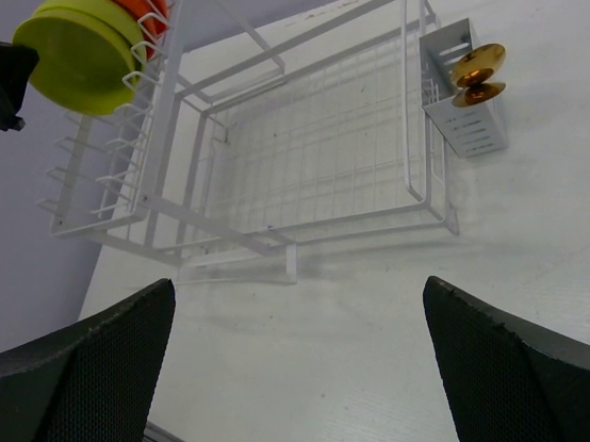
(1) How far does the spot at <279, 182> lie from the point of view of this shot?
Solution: 0.611m
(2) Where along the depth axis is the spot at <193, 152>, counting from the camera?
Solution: 0.732m
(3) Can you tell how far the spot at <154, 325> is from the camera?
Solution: 0.127m
